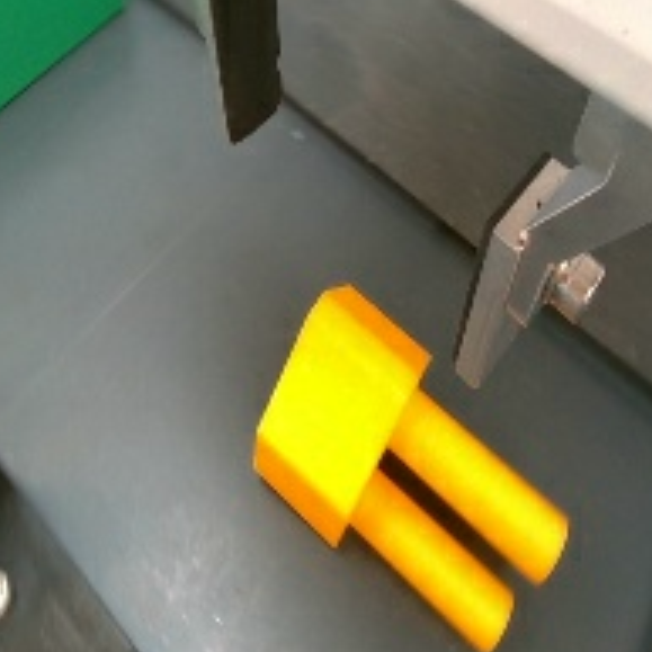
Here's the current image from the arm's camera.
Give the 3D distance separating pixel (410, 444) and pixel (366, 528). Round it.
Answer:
Roughly 3 cm.
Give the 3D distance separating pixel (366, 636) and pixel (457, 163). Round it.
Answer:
Roughly 18 cm.
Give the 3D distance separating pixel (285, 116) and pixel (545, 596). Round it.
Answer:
Roughly 24 cm.
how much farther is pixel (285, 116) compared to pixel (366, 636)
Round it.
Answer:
I'd say 12 cm.
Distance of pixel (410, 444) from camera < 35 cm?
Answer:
Yes.
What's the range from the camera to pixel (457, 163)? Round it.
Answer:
Maybe 27 cm.
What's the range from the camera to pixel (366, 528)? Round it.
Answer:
Roughly 19 cm.
